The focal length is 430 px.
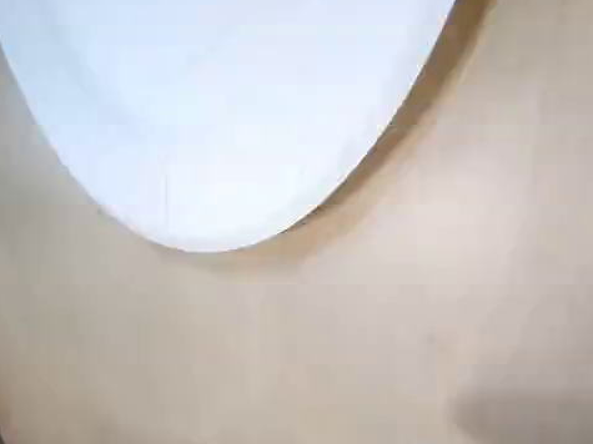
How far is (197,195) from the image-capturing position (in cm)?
11.8

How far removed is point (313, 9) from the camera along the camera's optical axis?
91mm

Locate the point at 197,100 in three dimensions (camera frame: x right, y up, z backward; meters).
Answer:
(-0.025, 0.031, -0.116)

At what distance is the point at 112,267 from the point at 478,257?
141 millimetres

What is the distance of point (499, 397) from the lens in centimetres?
8.5

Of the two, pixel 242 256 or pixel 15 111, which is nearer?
pixel 242 256

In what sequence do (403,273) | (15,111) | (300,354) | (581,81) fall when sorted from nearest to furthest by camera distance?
1. (581,81)
2. (403,273)
3. (300,354)
4. (15,111)

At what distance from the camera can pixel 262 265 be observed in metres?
0.118

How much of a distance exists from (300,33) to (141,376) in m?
0.147

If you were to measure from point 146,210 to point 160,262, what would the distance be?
0.084 feet

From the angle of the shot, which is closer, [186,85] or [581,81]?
[581,81]

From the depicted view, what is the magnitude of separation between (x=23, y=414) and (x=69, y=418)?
8.1 cm

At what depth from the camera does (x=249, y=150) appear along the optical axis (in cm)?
10.5

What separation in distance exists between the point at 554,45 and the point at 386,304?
0.185 feet

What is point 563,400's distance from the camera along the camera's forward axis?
78 mm

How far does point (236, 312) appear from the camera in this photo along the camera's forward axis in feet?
0.423

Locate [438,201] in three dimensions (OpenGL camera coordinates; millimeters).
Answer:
(28, 4, -85)

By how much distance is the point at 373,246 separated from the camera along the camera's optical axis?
0.095m

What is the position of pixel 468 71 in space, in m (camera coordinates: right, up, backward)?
(0.030, 0.026, -0.079)

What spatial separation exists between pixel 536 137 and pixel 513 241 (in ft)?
0.059

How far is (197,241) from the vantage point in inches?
4.62

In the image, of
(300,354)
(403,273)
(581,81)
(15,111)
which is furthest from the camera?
(15,111)

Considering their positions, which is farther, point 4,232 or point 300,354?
point 4,232
